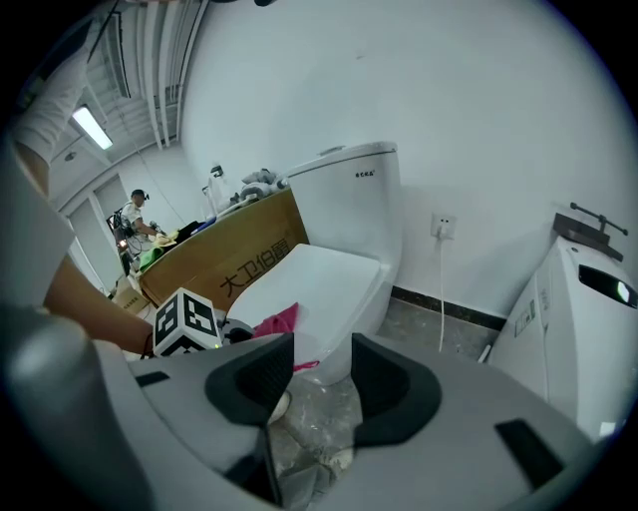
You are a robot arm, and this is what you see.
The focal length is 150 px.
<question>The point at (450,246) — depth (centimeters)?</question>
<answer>Its depth is about 46.2cm.</answer>
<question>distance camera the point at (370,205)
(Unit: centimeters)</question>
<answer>37.4cm from the camera.</answer>
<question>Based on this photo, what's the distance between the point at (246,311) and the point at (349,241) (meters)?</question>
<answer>It's about 0.402m.</answer>
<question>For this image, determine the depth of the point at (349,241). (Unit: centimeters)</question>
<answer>Its depth is about 49.8cm.</answer>
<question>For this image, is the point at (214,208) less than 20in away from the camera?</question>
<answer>No</answer>
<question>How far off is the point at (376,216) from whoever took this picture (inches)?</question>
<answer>The point at (376,216) sits about 15.0in away.</answer>
